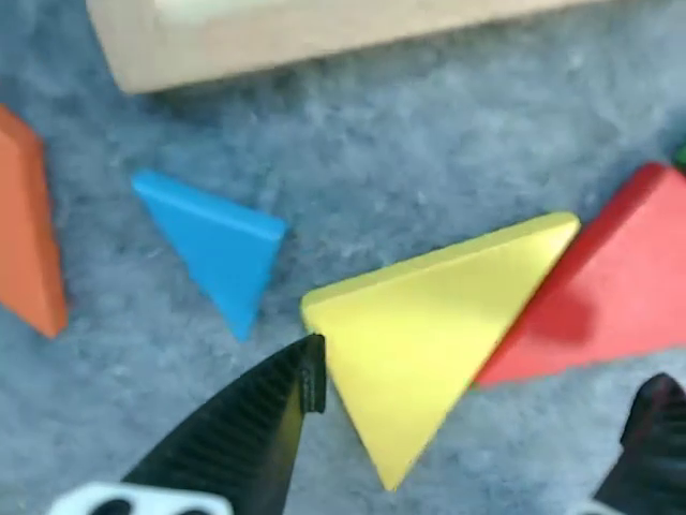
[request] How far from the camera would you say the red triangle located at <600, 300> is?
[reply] It's 4.7 in away.
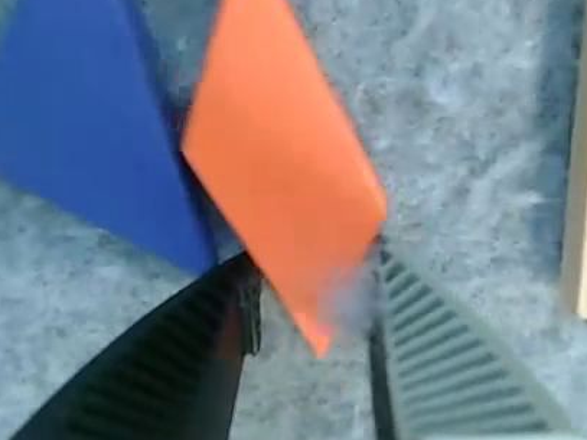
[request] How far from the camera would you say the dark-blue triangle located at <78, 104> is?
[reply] It's 4.1 in away.
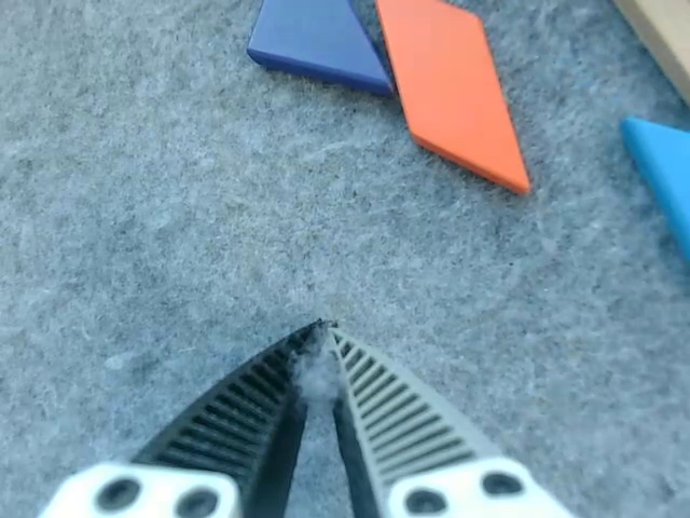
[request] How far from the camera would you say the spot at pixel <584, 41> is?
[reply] It's 5.0 in away.
